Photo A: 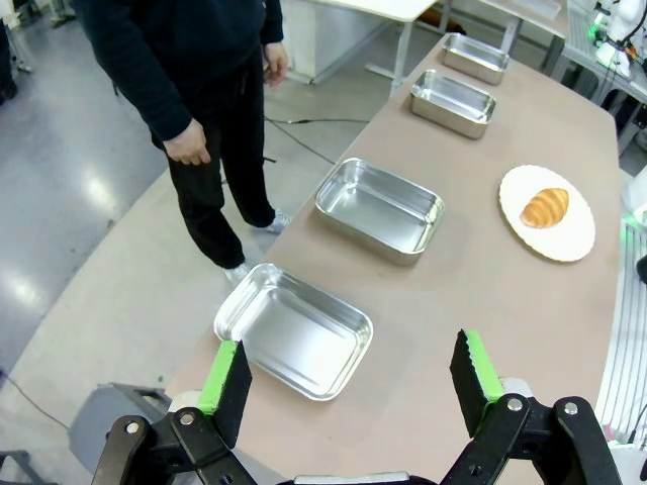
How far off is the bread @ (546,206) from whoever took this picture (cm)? 58 centimetres.
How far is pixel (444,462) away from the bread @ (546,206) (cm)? 47 centimetres.
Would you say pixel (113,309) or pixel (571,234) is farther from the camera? Pixel (113,309).
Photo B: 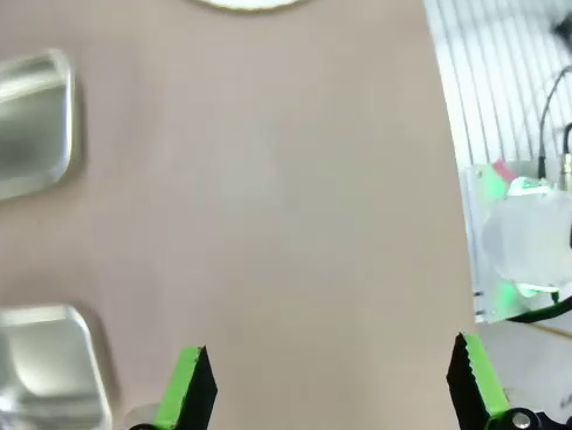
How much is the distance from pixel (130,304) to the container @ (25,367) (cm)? 15 centimetres.
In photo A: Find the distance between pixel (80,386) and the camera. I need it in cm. 126 centimetres.
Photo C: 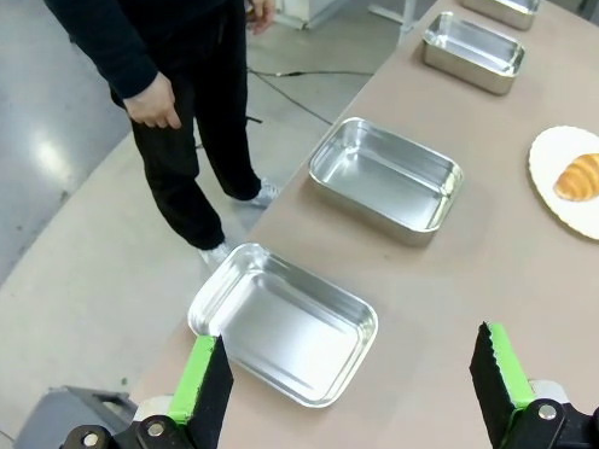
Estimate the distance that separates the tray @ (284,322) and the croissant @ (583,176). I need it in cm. 49 centimetres.
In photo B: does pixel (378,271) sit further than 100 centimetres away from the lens Nope.
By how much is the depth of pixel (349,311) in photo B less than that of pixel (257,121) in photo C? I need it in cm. 144 centimetres.
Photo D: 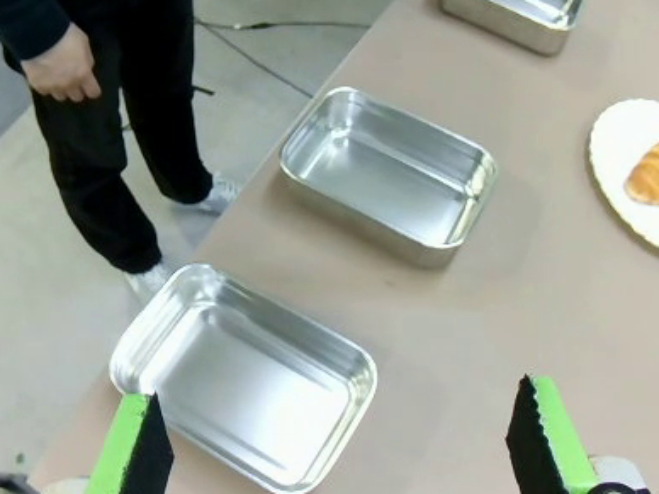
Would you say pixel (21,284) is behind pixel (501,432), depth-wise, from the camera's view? Yep.
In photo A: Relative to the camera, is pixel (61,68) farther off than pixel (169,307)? Yep.
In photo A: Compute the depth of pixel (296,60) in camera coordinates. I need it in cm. 214 centimetres.
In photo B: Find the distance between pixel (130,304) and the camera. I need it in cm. 40 centimetres.
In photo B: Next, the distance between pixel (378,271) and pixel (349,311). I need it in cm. 5 centimetres.
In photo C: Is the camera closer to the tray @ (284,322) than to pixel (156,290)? Yep.
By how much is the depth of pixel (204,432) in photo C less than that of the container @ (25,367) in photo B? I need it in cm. 27 centimetres.
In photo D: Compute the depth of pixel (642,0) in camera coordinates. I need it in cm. 82 centimetres.
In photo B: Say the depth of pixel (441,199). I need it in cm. 44 centimetres.
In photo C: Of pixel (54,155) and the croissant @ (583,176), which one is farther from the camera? Pixel (54,155).
